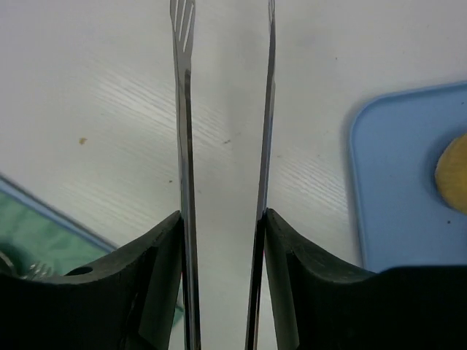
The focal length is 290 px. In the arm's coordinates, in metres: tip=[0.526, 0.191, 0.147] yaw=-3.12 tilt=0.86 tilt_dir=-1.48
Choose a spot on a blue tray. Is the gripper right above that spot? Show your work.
Blue tray: pixel (401, 133)
Going straight down, the gripper lands at: (239, 196)
Gap right in the image ≈ 0.139 m
Gap up in the image ≈ 0.053 m
Image right, in the arm's axes = (cos(yaw), sin(yaw)) = (cos(-3.12), sin(-3.12)) = (-1.000, -0.022)
Image up, in the arm's axes = (-sin(yaw), cos(yaw)) = (0.022, -1.000)
Move = gap right × image right + gap up × image up = 0.139 × (-1.000, -0.022) + 0.053 × (0.022, -1.000) = (-0.138, -0.056) m
Target = tip + move = (0.526, 0.191) + (-0.138, -0.056) = (0.388, 0.135) m
Distance to move = √((-0.138)² + (-0.056)²) = 0.149 m
Lined up (within 0.02 m)? 0.149 ≥ 0.02, so no
